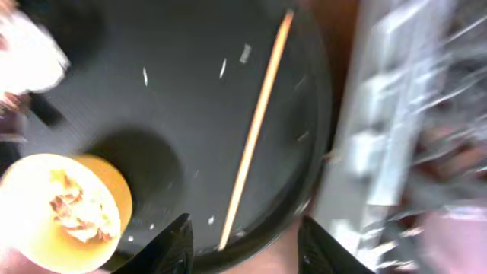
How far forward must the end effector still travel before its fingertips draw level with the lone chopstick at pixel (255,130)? approximately 0.166 meters
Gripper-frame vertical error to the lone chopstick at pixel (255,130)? down: 0.031 meters
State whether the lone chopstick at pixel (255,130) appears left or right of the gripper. right
